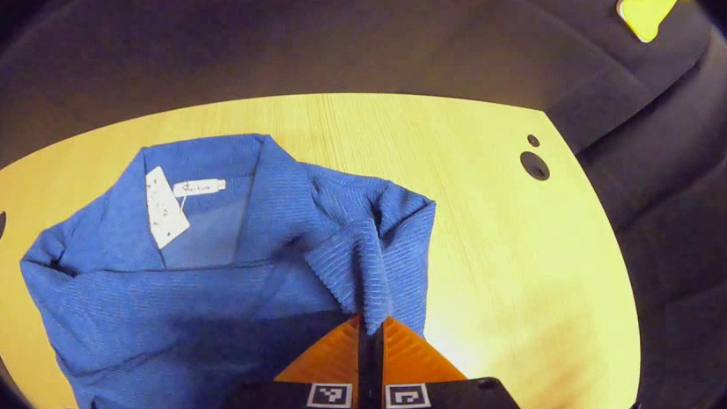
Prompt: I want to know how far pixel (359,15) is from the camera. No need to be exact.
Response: 186 millimetres

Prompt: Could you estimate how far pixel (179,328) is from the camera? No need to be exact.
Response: 145 millimetres

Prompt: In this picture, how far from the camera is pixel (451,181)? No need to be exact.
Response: 295 millimetres

